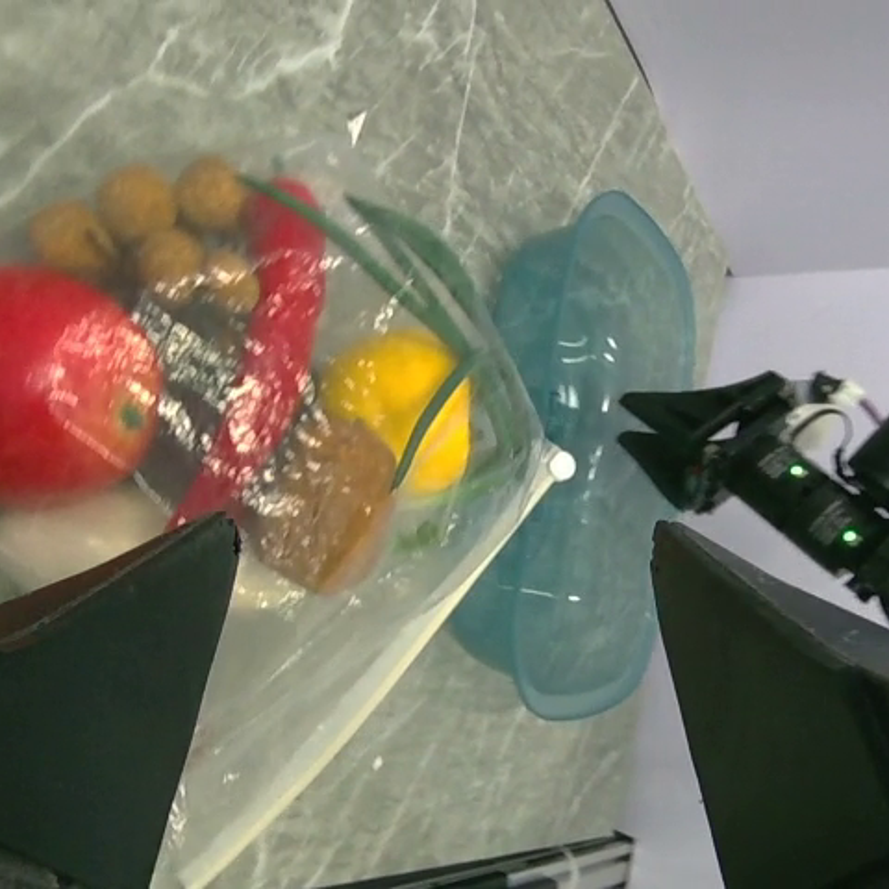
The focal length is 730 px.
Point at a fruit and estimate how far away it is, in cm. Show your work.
Location: (19, 378)
Edge pixels: (21, 267), (21, 502)
Apparent size = 502 − 267 = 235 px
Actual size ≈ 7.4 cm
Distance = focal length × actual size ÷ apparent size = 730 × 7.4 ÷ 235 = 23.0 cm
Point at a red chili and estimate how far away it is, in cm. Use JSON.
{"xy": [286, 245], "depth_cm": 27.2}
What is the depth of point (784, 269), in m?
0.919
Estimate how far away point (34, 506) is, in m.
0.233
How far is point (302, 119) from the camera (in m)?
0.378
